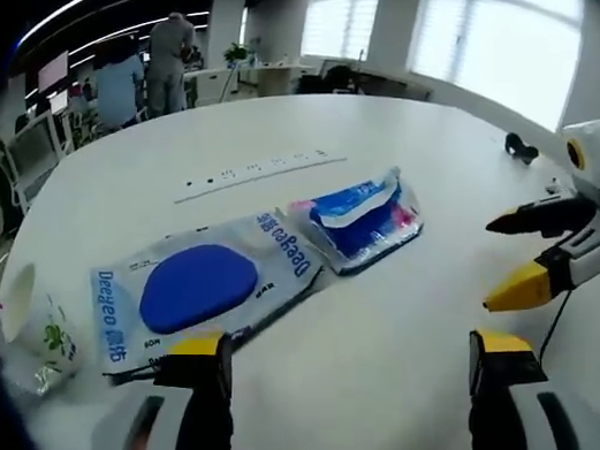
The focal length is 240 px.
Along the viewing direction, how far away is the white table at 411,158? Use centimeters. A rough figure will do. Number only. 45
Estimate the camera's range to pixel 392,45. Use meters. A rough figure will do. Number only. 2.13
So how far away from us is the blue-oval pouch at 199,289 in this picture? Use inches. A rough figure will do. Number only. 7
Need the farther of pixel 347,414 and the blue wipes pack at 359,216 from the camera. blue wipes pack at 359,216
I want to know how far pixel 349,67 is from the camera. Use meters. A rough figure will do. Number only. 2.09
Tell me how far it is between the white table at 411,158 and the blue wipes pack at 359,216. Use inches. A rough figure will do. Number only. 12
